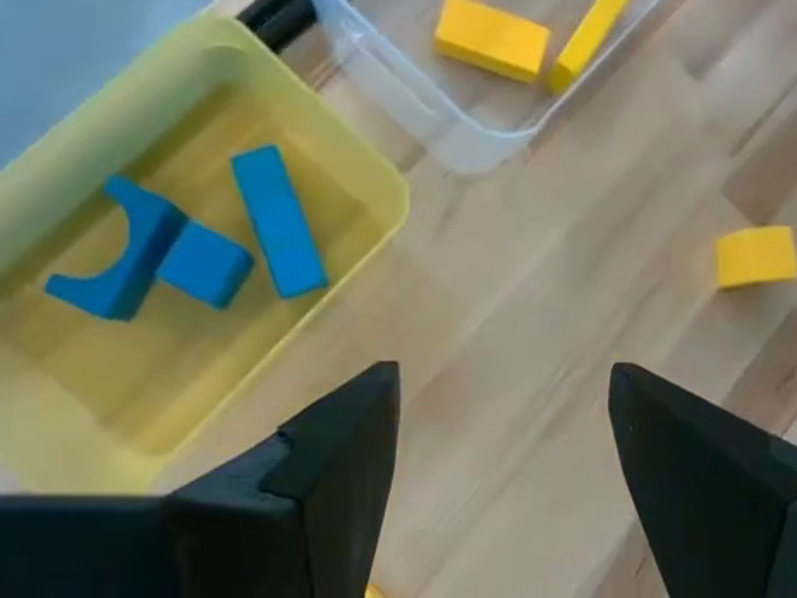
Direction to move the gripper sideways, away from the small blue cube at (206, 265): right.
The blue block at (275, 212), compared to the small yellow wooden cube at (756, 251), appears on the left side in the image.
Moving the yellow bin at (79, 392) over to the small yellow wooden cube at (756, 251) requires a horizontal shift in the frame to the right.
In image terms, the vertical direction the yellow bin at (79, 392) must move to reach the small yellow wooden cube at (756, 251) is up.
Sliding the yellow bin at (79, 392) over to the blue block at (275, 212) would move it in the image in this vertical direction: up.
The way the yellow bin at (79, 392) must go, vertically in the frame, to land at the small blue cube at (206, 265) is up.
